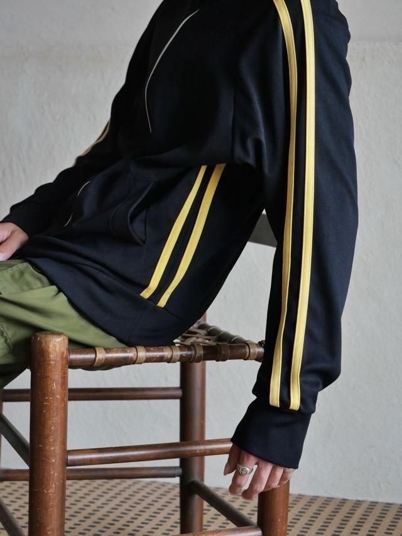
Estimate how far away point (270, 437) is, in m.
1.566
